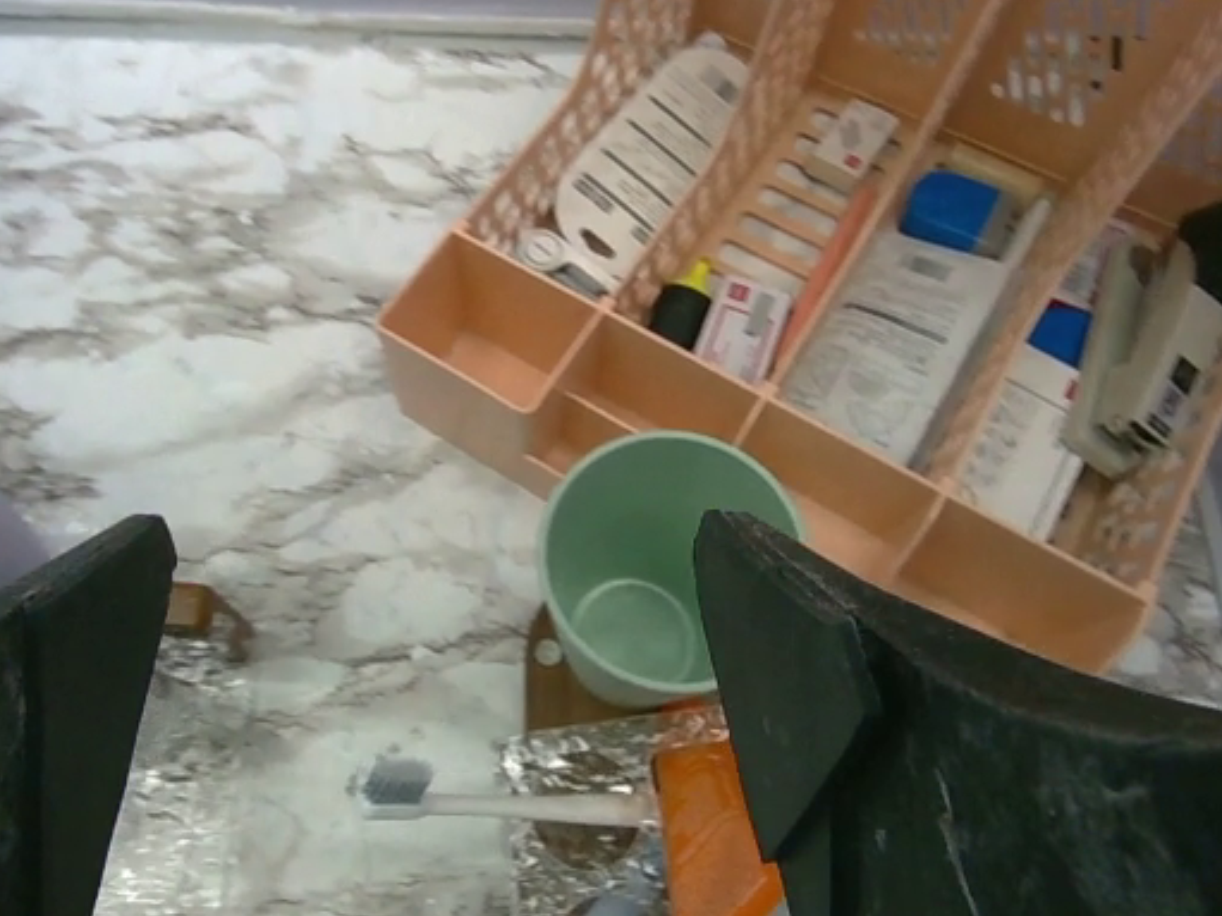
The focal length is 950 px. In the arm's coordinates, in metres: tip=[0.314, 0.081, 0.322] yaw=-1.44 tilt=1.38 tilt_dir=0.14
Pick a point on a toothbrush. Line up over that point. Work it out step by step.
Toothbrush: pixel (508, 800)
Where the gripper would land: (498, 779)
Gap right in the image ≈ 0.007 m
Gap up in the image ≈ -0.021 m
Image right, in the arm's axes = (cos(yaw), sin(yaw)) = (cos(-1.44), sin(-1.44)) = (0.130, -0.991)
Image up, in the arm's axes = (-sin(yaw), cos(yaw)) = (0.991, 0.130)
Move = gap right × image right + gap up × image up = 0.007 × (0.130, -0.991) + (-0.021) × (0.991, 0.130) = (-0.020, -0.010) m
Target = tip + move = (0.314, 0.081) + (-0.020, -0.010) = (0.294, 0.071) m
Distance to move = √((-0.020)² + (-0.010)²) = 0.022 m
Lined up already (within 0.02 m)? 0.022 ≥ 0.02, so no
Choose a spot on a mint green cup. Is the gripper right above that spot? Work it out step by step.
Mint green cup: pixel (661, 596)
Where the gripper would land: (498, 779)
Gap right in the image ≈ 0.076 m
Gap up in the image ≈ 0.072 m
Image right, in the arm's axes = (cos(yaw), sin(yaw)) = (cos(-1.44), sin(-1.44)) = (0.130, -0.991)
Image up, in the arm's axes = (-sin(yaw), cos(yaw)) = (0.991, 0.130)
Move = gap right × image right + gap up × image up = 0.076 × (0.130, -0.991) + 0.072 × (0.991, 0.130) = (0.081, -0.066) m
Target = tip + move = (0.314, 0.081) + (0.081, -0.066) = (0.395, 0.015) m
Distance to move = √(0.081² + (-0.066)²) = 0.104 m
Lined up (within 0.02 m)? 0.104 ≥ 0.02, so no
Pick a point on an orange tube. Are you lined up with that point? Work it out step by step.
Orange tube: pixel (711, 871)
Where the gripper would land: (498, 779)
Gap right in the image ≈ 0.066 m
Gap up in the image ≈ -0.044 m
Image right, in the arm's axes = (cos(yaw), sin(yaw)) = (cos(-1.44), sin(-1.44)) = (0.130, -0.991)
Image up, in the arm's axes = (-sin(yaw), cos(yaw)) = (0.991, 0.130)
Move = gap right × image right + gap up × image up = 0.066 × (0.130, -0.991) + (-0.044) × (0.991, 0.130) = (-0.035, -0.071) m
Target = tip + move = (0.314, 0.081) + (-0.035, -0.071) = (0.279, 0.010) m
Distance to move = √((-0.035)² + (-0.071)²) = 0.079 m
Lined up (within 0.02 m)? 0.079 ≥ 0.02, so no
